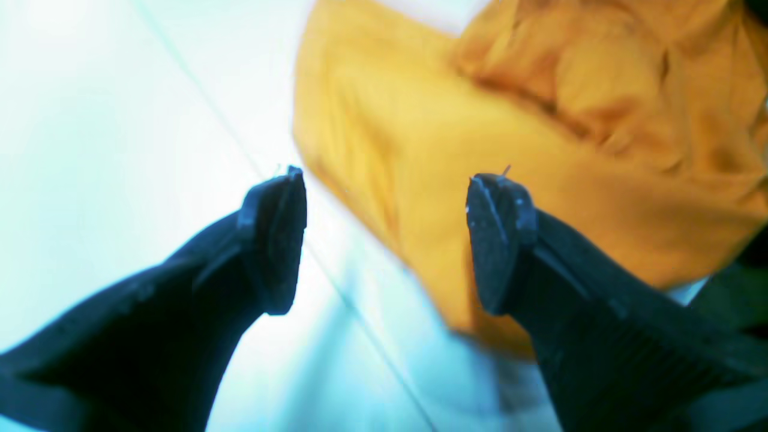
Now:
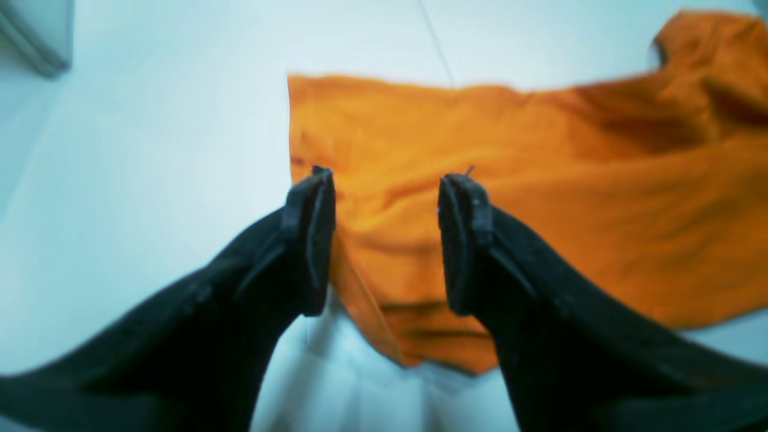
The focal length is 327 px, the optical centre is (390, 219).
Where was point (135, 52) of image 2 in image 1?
out of view
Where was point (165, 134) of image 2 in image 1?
out of view
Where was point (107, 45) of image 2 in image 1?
out of view
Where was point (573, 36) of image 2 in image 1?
out of view
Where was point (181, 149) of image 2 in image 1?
out of view
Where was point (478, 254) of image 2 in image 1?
on the gripper
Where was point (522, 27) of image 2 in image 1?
out of view
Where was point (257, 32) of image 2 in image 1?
out of view
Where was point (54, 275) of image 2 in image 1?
out of view
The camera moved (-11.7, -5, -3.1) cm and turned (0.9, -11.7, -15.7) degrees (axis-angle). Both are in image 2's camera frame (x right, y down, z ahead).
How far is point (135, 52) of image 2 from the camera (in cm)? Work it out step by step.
Match in image 1: out of view, so can't triangulate
Depth ≈ 28.8 cm
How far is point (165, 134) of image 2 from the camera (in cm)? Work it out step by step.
Match in image 1: out of view, so can't triangulate
Depth ≈ 26.7 cm
